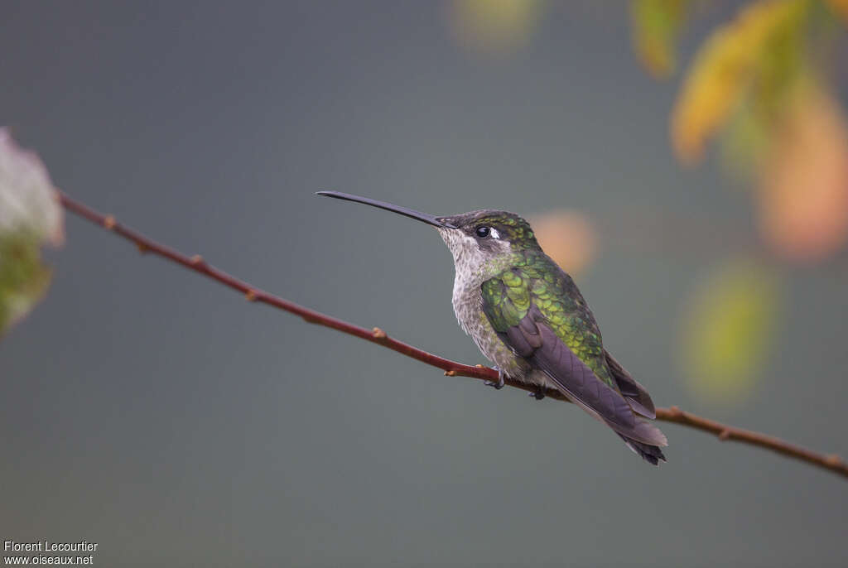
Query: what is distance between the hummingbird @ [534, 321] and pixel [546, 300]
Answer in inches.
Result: 0.4 inches
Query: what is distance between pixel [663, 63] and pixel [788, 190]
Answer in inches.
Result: 4.6 inches
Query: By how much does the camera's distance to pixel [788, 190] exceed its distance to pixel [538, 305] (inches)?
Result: 3.0 inches
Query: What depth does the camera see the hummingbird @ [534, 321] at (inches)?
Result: 13.1 inches
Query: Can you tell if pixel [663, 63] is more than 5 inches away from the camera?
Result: Yes
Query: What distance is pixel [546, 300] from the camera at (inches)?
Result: 13.4 inches
